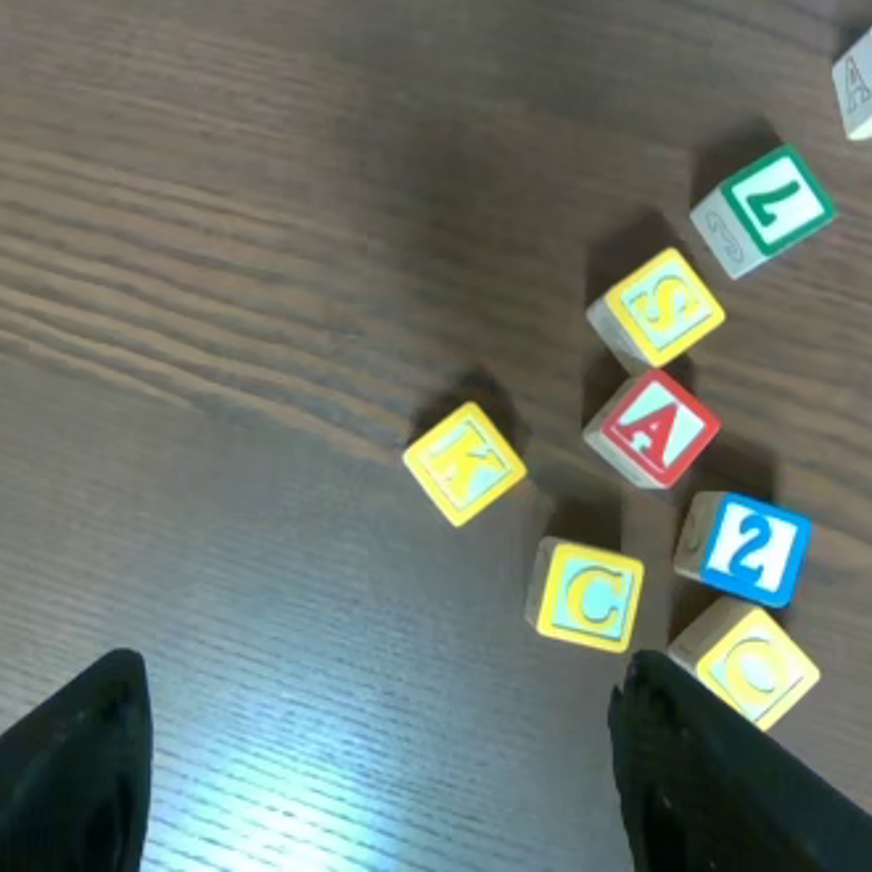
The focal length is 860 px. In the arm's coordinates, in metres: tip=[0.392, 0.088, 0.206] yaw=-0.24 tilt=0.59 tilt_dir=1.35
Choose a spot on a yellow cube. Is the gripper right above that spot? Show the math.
Yellow cube: at (733, 648)
Where the gripper would land: (379, 569)
Error right in the picture ~ 0.112 m
Error up in the picture ~ -0.022 m
Picture right, in the arm's axes = (cos(yaw), sin(yaw)) = (cos(-0.24), sin(-0.24)) = (0.971, -0.238)
Picture up, in the arm's axes = (-sin(yaw), cos(yaw)) = (0.238, 0.971)
Move = error right * picture right + error up * picture up = 0.112 * (0.971, -0.238) + (-0.022) * (0.238, 0.971) = (0.104, -0.048) m
Target = tip + move = (0.392, 0.088) + (0.104, -0.048) = (0.496, 0.040) m
Distance to move = sqrt(0.104**2 + (-0.048)**2) = 0.115 m
Lined up (within 0.02 m)? 0.115 >= 0.02, so no
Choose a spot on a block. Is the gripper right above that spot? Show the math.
Block: at (463, 463)
Where the gripper would land: (379, 569)
Error right in the picture ~ 0.027 m
Error up in the picture ~ 0.036 m
Picture right, in the arm's axes = (cos(yaw), sin(yaw)) = (cos(-0.24), sin(-0.24)) = (0.971, -0.238)
Picture up, in the arm's axes = (-sin(yaw), cos(yaw)) = (0.238, 0.971)
Move = error right * picture right + error up * picture up = 0.027 * (0.971, -0.238) + 0.036 * (0.238, 0.971) = (0.035, 0.029) m
Target = tip + move = (0.392, 0.088) + (0.035, 0.029) = (0.427, 0.117) m
Distance to move = sqrt(0.035**2 + 0.029**2) = 0.045 m
Lined up (within 0.02 m)? 0.045 >= 0.02, so no
